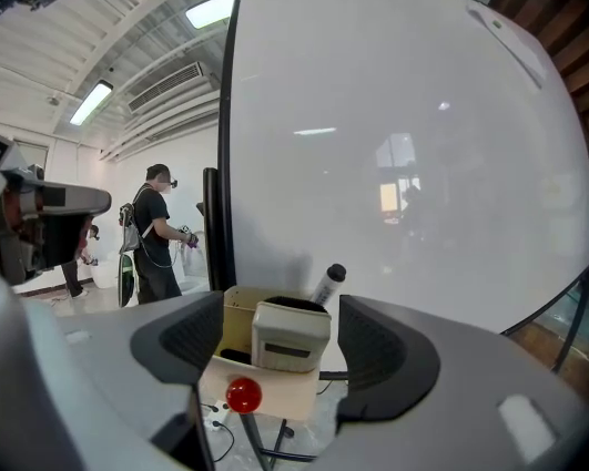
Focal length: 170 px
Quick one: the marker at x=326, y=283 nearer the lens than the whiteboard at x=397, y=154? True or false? True
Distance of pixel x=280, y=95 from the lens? About 18.3cm
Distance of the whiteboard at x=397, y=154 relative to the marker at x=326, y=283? About 17.5cm
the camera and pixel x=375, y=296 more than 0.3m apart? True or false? False
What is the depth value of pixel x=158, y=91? About 115.5cm
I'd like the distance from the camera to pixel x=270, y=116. About 18.9cm
